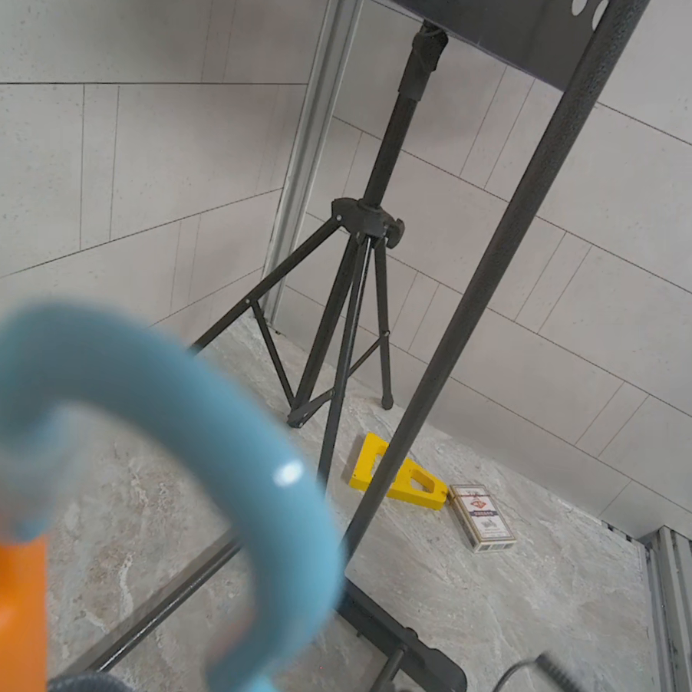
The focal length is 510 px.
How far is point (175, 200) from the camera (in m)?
0.553
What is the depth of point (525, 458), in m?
0.848
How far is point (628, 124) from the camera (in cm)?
60.6
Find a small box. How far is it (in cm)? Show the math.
Location: (491, 535)
Endpoints: (466, 484), (496, 550)
Apparent size = sqrt((496 - 466)^2 + (550 - 484)^2) = 72 px
Real size ≈ 8.9 cm
Distance from the camera = focal length * real size / apparent size = 510 * 8.9 / 72 = 63.0 cm
